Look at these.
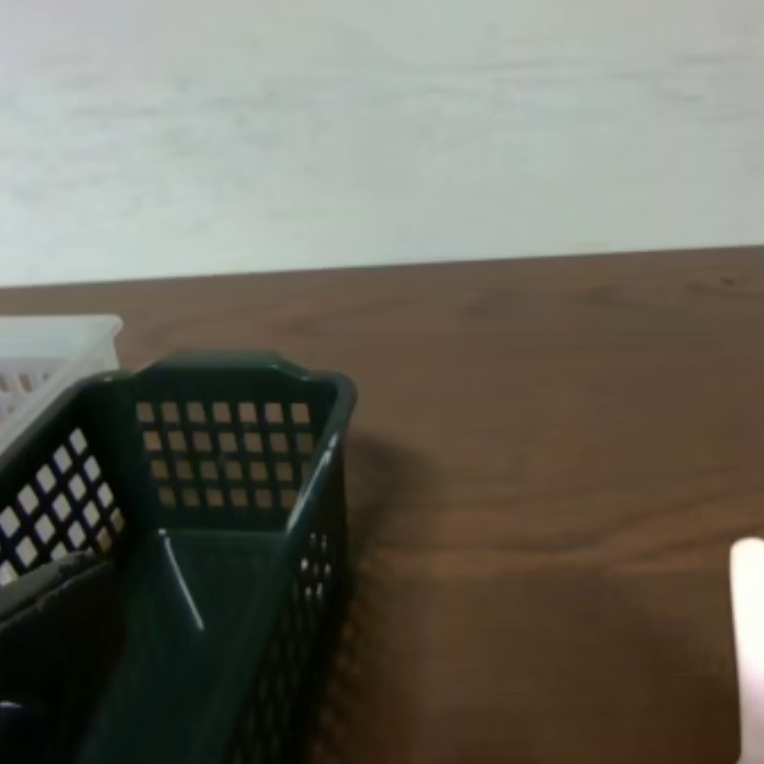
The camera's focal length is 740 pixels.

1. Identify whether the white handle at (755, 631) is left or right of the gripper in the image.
right
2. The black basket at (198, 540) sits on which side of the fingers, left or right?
left
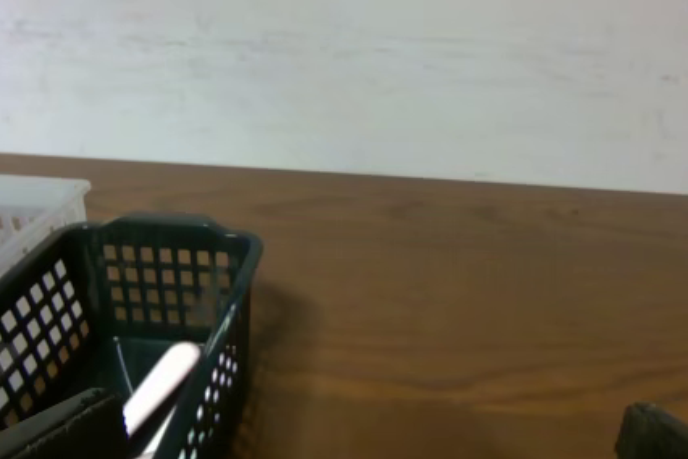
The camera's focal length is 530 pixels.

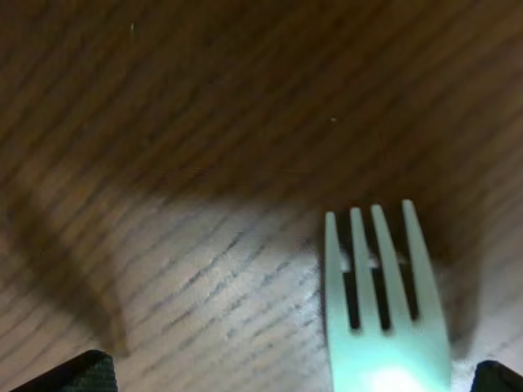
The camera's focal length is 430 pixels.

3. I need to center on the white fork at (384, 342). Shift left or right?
right
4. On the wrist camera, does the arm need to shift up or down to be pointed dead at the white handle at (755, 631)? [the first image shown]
down
